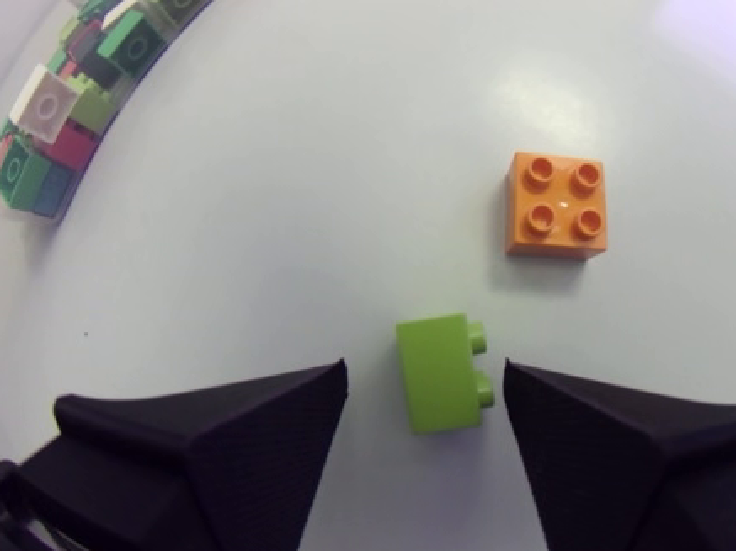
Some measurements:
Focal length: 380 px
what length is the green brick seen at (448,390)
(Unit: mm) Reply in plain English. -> At full length, the green brick seen at (448,390) measures close to 31 millimeters.
